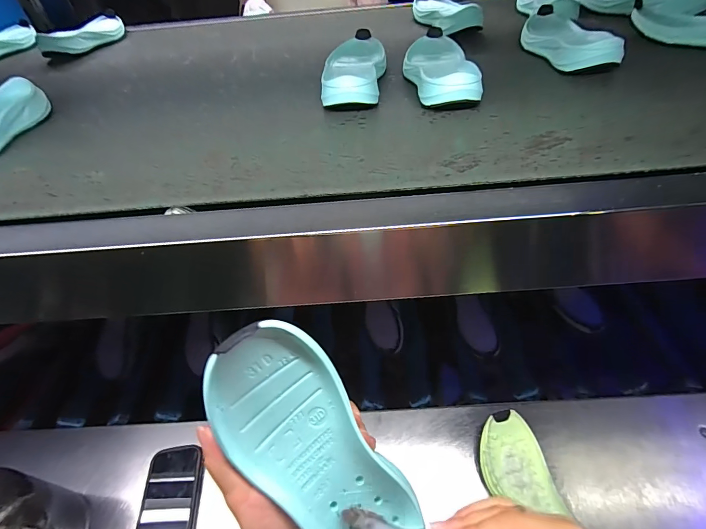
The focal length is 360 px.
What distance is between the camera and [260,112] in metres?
0.473

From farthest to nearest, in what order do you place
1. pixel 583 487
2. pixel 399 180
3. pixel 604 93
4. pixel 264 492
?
pixel 583 487 > pixel 604 93 > pixel 399 180 > pixel 264 492

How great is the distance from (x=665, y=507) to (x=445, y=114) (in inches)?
23.93

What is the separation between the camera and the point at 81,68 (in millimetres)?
676

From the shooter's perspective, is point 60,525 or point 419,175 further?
point 60,525

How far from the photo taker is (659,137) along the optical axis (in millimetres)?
365

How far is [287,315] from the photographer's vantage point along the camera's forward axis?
81.4 cm

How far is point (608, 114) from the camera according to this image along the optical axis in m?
0.411

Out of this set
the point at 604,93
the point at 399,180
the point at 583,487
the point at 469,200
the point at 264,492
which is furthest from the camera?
the point at 583,487

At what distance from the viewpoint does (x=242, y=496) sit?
0.765 ft

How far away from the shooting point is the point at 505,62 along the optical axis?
53.7 cm

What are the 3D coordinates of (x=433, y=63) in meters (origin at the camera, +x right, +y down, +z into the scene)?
(0.115, -0.288, 0.511)

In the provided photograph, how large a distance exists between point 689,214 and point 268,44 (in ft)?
2.965

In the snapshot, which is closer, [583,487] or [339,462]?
[339,462]

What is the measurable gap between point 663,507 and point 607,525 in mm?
88

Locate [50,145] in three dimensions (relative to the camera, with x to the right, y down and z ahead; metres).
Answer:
(-0.380, -0.150, 0.449)

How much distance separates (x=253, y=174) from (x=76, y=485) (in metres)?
0.581

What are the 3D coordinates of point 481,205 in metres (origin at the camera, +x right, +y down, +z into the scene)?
(0.109, -0.050, 0.303)

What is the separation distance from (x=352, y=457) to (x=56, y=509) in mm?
509

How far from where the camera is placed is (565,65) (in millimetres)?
486

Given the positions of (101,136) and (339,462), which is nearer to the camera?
(339,462)

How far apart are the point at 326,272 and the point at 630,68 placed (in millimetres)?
577

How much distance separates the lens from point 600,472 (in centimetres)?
52.3
